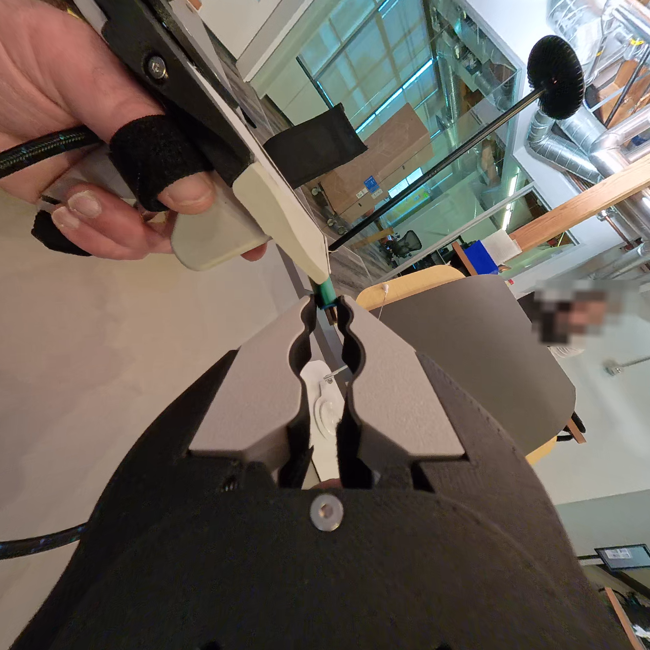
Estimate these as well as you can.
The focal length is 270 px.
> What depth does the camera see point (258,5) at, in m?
approx. 3.732 m
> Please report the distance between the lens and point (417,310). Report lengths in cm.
approx. 44.6 cm
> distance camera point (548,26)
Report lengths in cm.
approx. 233.0 cm
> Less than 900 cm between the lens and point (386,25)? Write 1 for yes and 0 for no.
1
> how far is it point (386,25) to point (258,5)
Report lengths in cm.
approx. 208.2 cm
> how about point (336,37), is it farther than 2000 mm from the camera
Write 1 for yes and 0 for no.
1
